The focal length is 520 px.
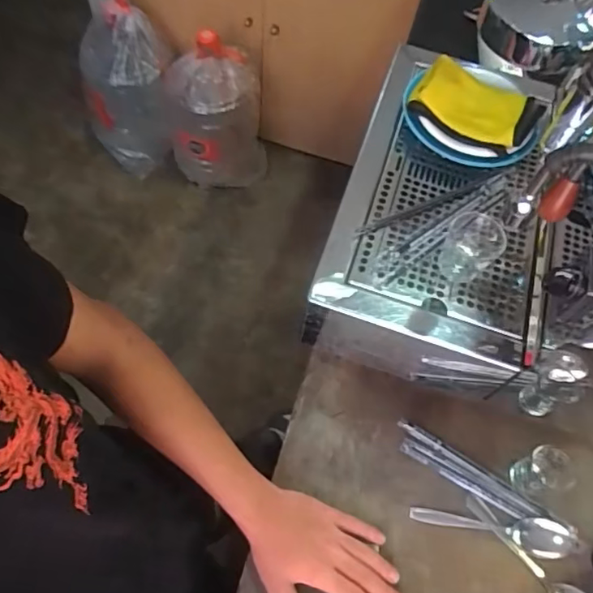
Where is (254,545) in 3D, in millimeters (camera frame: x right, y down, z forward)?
(-41, 241, 506)

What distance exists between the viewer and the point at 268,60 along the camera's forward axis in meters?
1.614

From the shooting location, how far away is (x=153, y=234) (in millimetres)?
1726

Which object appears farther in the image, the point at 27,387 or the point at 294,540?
the point at 294,540

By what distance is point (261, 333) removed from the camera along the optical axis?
5.232 feet

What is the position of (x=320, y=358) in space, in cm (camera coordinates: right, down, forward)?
(3.0, 7.7, 64.2)

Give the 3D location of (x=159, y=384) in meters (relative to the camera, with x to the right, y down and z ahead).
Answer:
(-0.123, 0.079, 0.469)

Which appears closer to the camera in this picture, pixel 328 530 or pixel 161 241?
pixel 328 530

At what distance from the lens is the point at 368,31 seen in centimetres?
142.7

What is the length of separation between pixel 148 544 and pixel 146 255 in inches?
54.79

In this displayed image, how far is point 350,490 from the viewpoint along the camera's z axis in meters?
0.569

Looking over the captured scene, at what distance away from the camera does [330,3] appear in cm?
142.3

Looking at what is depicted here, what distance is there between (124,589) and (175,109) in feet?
4.790

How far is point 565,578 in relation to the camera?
0.548 meters

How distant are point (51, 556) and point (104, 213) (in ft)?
5.231

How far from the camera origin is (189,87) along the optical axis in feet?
4.921

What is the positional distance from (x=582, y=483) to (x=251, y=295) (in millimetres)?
1181

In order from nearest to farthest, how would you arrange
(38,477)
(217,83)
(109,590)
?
(38,477)
(109,590)
(217,83)

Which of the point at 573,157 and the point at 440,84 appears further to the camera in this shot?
the point at 440,84

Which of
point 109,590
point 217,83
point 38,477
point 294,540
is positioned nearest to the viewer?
point 38,477

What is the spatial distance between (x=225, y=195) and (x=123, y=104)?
0.429 meters

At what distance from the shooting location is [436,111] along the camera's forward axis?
0.581 m

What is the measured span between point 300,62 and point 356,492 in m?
1.361
